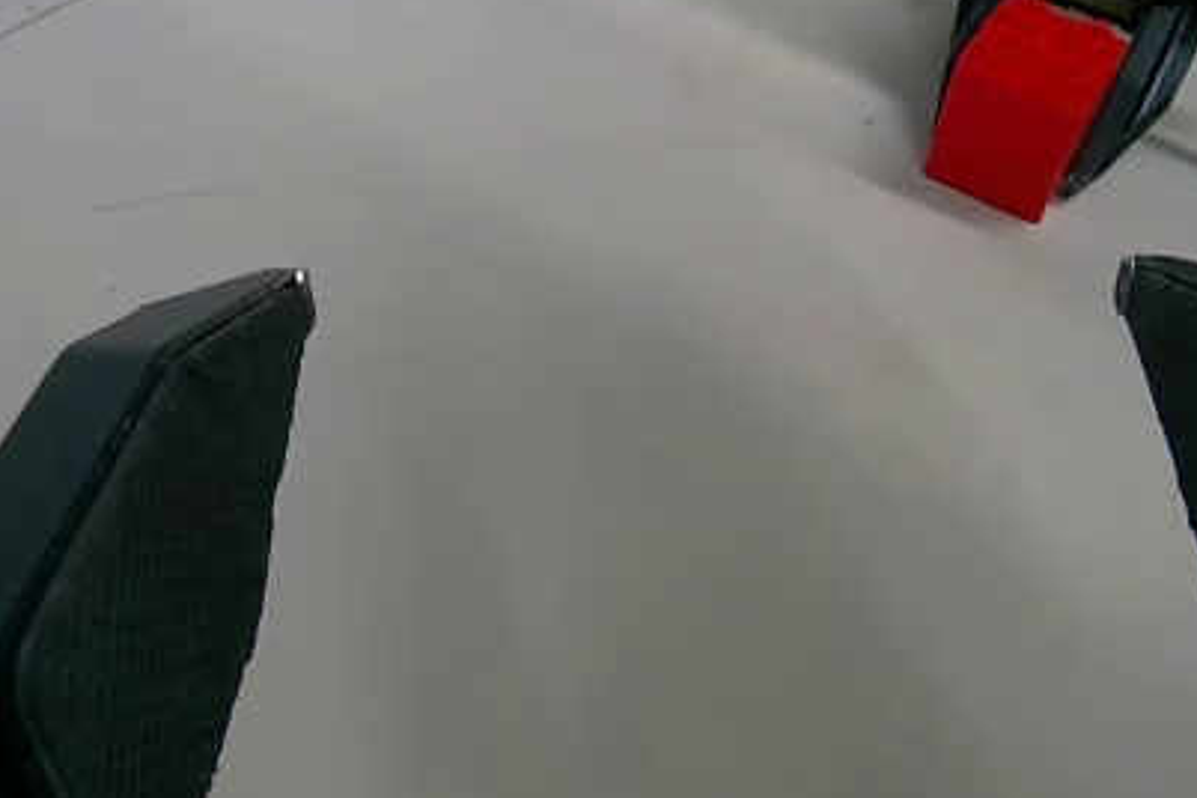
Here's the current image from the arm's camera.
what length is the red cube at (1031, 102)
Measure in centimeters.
about 4.7 cm
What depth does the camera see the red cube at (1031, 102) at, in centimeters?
about 25.8 cm
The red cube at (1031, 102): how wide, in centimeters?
about 3.2 cm
